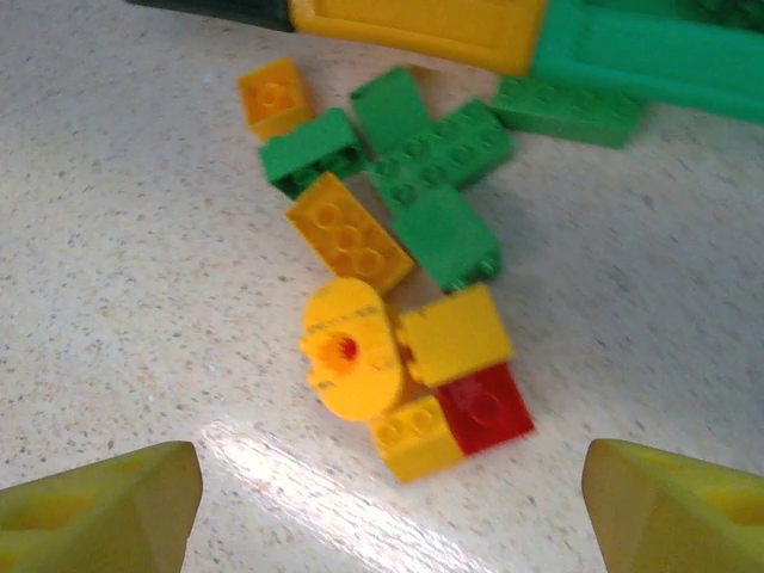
Question: With scissors working up from the picture's bottom, which of the yellow brick @ column 418, row 447 or the studded green brick @ column 468, row 143 do they reach first?
Answer: The yellow brick

Question: Sweeping a ruler's edge bottom-to-top across the picture, which object does it meet first, the yellow brick @ column 418, row 447 or the studded green brick @ column 468, row 143?
Answer: The yellow brick

